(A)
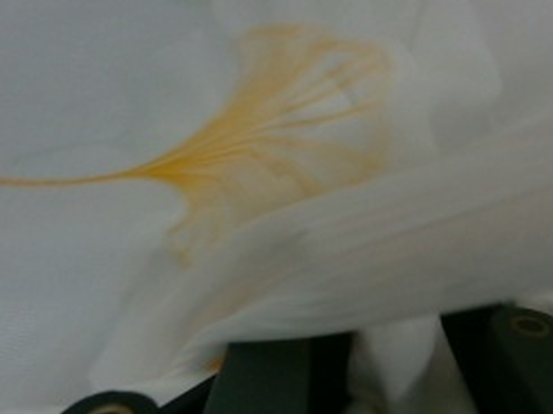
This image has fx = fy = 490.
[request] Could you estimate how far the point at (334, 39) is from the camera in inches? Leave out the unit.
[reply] 7.9
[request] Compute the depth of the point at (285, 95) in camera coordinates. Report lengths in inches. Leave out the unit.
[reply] 7.6
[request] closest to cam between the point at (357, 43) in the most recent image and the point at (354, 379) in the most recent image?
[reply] point at (354, 379) in the most recent image
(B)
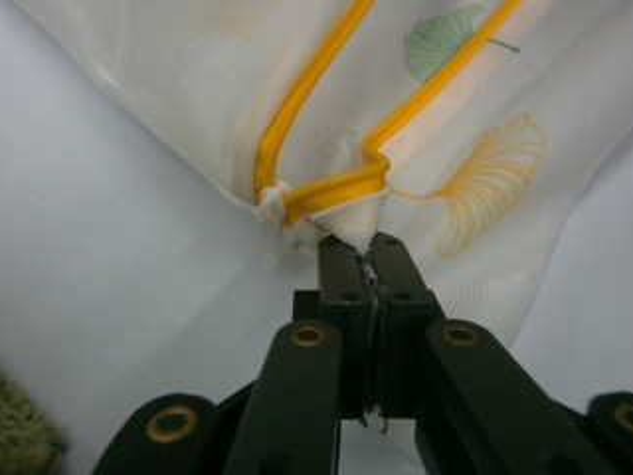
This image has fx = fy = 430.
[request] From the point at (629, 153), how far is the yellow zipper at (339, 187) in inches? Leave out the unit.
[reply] 5.1
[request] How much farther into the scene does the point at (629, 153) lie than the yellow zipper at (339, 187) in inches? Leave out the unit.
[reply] 2.2
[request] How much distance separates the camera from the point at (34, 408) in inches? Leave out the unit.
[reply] 4.4
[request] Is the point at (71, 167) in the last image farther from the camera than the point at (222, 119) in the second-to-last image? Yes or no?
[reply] No.
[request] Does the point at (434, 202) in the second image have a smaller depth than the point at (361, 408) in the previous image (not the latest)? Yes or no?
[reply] No.
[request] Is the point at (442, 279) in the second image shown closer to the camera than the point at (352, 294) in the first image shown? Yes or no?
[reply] No.
